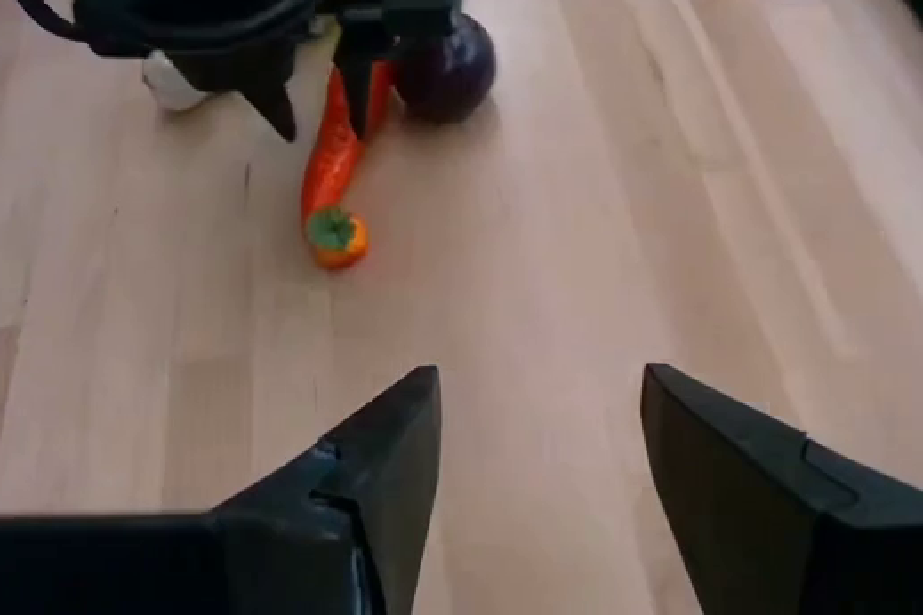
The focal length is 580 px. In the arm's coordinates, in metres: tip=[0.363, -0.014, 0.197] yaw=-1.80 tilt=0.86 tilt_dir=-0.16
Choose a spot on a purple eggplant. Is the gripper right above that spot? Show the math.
Purple eggplant: at (447, 64)
Spot straight below the gripper: (534, 524)
Offset right in the picture ~ -0.043 m
Offset up in the picture ~ 0.262 m
Picture right, in the arm's axes = (cos(yaw), sin(yaw)) = (cos(-1.80), sin(-1.80)) = (-0.227, -0.974)
Picture up, in the arm's axes = (-sin(yaw), cos(yaw)) = (0.974, -0.227)
Move = offset right * picture right + offset up * picture up = -0.043 * (-0.227, -0.974) + 0.262 * (0.974, -0.227) = (0.265, -0.018) m
Target = tip + move = (0.363, -0.014) + (0.265, -0.018) = (0.628, -0.032) m
Length of the move = sqrt(0.265**2 + (-0.018)**2) = 0.266 m
Lined up (within 0.02 m)? 0.266 >= 0.02, so no
